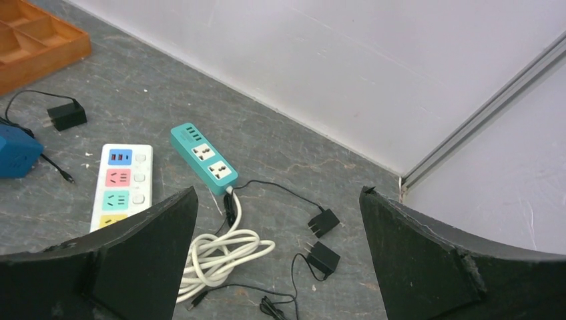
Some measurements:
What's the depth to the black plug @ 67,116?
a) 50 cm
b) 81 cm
a) 50 cm
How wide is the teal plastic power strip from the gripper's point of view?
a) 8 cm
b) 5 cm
b) 5 cm
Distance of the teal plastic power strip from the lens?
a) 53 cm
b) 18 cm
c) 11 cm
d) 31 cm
a) 53 cm
